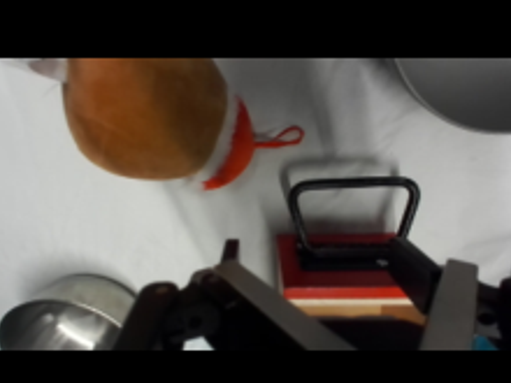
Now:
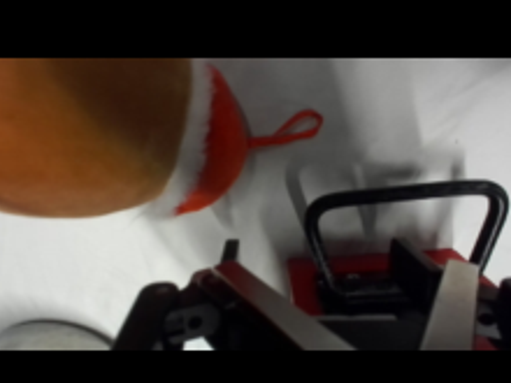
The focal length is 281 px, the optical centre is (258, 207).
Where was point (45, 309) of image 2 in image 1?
[89, 265]
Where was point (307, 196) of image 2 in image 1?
[291, 181]
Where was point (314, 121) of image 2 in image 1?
[298, 134]
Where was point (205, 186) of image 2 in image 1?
[228, 168]
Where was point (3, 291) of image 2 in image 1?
[61, 248]
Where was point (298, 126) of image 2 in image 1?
[287, 136]
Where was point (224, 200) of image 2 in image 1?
[234, 184]
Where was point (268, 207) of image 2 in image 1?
[265, 191]
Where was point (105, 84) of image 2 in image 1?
[187, 103]
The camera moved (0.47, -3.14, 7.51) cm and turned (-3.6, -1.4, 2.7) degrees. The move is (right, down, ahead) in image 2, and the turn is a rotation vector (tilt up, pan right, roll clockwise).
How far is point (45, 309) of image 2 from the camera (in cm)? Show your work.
Same point in image 1: (89, 265)
Lens distortion: small
Without the rotation = (89, 265) rotated by (3.6, 1.4, -2.7) degrees = (103, 254)
Shift in x = 103 − 45 = 58 px
Pixels from centre = 103 − 258 = -155 px
Depth = (focal length × move right − pixels from centre × move ahead) / shift = (281 × 0.47 − (-155) × 7.51) / 58 = (132.07 − (-1164.05)) / 58 = 1296.12 / 58 = 22.3 cm
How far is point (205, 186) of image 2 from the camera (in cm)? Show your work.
Same point in image 1: (228, 168)
Lens distortion: small
Without the rotation = (228, 168) rotated by (3.6, 1.4, -2.7) degrees = (232, 151)
Shift in y = 151 − 186 = -35 px
Pixels from centre = 151 − 207 = -56 px
Depth = (focal length × move down − pixels from centre × move ahead) / shift = (281 × (-3.14) − (-56) × 7.51) / (-35) = (-882.34 − (-420.56)) / (-35) = -461.78 / (-35) = 13.2 cm
